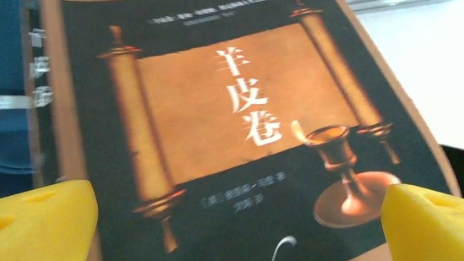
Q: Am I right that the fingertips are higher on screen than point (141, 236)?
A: yes
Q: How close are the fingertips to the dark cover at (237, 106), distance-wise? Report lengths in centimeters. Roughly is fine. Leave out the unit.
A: 5
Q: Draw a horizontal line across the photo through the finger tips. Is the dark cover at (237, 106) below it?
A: no
